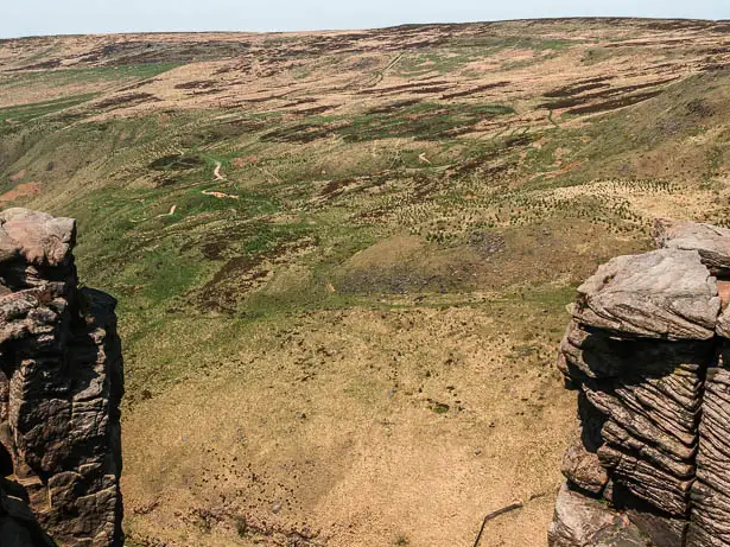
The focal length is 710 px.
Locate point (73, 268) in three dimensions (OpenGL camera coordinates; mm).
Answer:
(-11751, 172, -27591)

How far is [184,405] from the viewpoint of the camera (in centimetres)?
5877

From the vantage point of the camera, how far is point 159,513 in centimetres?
4869

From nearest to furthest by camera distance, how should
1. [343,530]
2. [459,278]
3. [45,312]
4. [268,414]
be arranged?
[45,312], [343,530], [268,414], [459,278]

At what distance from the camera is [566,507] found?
93.6 ft

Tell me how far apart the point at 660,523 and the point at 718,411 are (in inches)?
200

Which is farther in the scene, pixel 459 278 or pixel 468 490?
pixel 459 278

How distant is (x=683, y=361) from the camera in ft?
79.7

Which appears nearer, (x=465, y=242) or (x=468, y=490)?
(x=468, y=490)

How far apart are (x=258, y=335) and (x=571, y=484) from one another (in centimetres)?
4186

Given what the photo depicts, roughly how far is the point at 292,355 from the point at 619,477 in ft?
127

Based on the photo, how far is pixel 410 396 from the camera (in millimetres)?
53891

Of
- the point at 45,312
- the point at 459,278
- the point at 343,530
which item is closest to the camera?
the point at 45,312

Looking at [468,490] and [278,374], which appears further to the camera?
[278,374]

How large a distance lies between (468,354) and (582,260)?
16843mm

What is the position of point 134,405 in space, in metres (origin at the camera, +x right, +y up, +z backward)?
(-20.06, -11.50, -60.08)

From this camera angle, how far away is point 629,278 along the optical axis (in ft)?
87.8

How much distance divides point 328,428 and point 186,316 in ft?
90.7

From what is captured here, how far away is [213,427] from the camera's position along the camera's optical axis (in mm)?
55435

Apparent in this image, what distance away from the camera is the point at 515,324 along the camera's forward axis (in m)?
58.9

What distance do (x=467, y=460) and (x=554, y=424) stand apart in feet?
21.0

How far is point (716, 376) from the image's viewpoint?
23677 mm

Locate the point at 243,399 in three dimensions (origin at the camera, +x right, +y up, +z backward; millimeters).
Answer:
(-10067, -10433, -57846)
